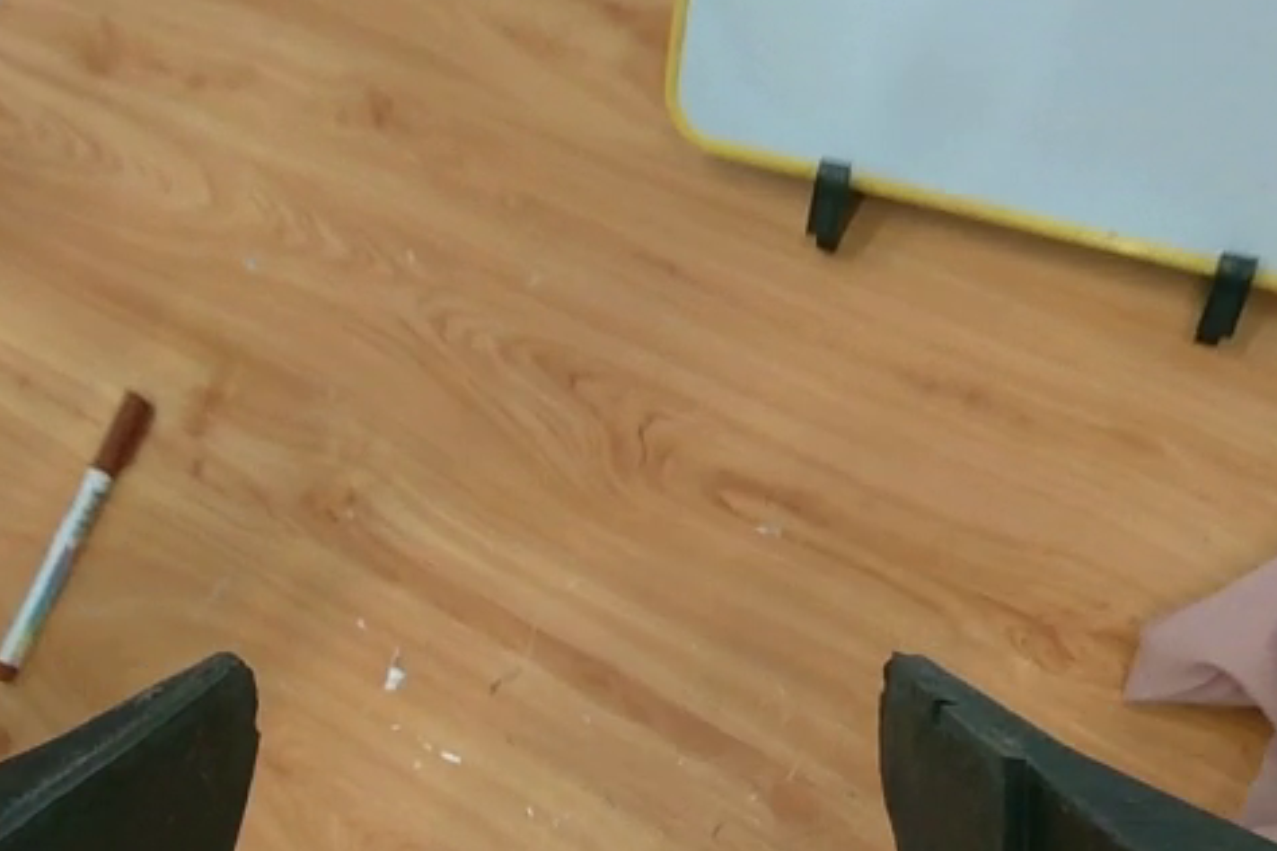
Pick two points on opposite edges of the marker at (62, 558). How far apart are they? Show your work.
True size ≈ 13.8 cm
Edges: (2, 680), (142, 398)
Apparent size = √((142 - 2)² + (680 - 398)²) = 315 px
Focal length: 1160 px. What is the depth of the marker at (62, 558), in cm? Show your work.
Depth = focal length · true size / apparent size = 1160 · 13.8 / 315 = 50.8 cm
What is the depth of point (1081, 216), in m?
0.451
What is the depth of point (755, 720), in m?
0.429
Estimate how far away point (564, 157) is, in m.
0.556
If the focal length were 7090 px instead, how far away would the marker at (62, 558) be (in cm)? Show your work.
Depth = focal length · true size / apparent size = 7090 · 13.8 / 315 = 310.6 cm
